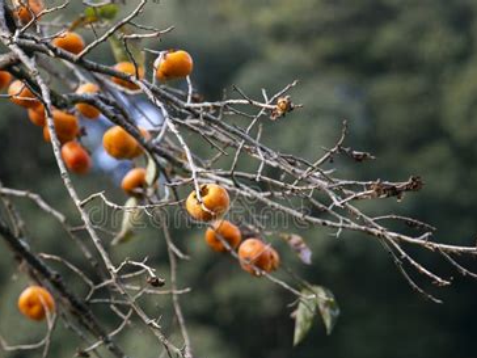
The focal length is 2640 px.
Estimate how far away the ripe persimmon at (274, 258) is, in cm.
381.2
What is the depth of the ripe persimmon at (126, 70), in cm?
382.7
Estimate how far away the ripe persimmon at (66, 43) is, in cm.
380.6
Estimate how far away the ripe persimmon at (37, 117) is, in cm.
384.0
